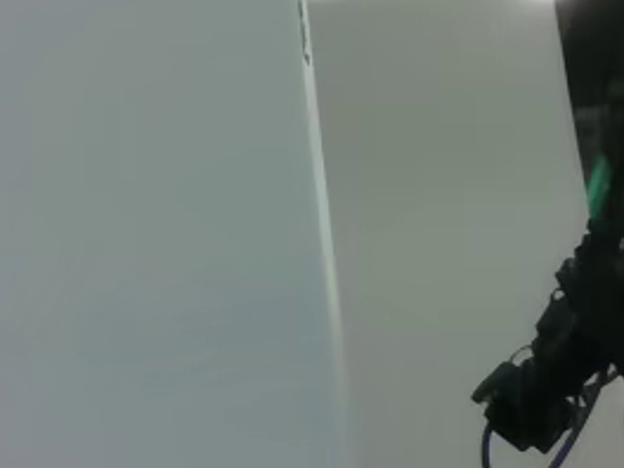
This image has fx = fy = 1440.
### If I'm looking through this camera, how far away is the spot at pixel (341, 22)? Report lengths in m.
2.111 m

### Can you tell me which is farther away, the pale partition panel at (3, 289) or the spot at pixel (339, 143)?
The spot at pixel (339, 143)

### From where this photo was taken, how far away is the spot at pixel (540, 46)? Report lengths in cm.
207.7 cm

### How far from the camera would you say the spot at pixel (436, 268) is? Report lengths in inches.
76.6 in

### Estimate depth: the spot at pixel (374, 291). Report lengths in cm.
194.1 cm

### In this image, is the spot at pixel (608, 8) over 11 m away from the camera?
No

